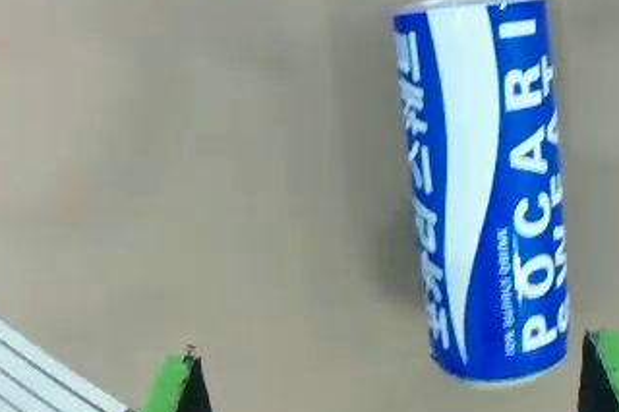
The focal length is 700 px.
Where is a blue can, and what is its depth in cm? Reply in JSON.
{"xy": [480, 184], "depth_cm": 21.7}
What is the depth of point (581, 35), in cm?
25.3
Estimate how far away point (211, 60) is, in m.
0.275
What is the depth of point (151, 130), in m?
0.285
